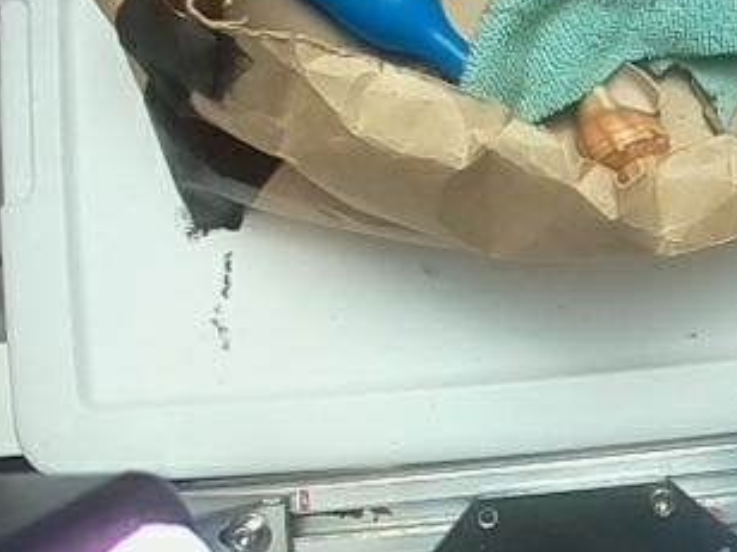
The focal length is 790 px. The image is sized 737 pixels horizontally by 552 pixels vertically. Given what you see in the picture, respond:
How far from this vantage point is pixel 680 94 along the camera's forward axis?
27.8cm

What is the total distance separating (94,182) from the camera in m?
0.317

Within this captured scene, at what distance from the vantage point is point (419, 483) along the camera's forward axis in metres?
0.296

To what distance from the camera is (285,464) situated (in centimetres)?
30.2

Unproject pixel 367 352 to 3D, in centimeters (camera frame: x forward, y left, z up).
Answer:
(29.8, 0.1, -2.9)

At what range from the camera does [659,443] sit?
0.282 m

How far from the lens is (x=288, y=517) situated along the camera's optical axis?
30.2 centimetres

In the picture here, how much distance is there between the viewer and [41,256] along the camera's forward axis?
0.318m

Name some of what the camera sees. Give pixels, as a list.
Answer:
- paper nest (352, 151)

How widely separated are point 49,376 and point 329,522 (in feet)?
0.395

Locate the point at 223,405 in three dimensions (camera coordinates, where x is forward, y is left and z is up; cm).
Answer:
(30.6, 5.4, -4.8)

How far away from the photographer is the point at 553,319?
0.288 m

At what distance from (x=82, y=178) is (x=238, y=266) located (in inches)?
2.79

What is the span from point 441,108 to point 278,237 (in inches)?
5.19
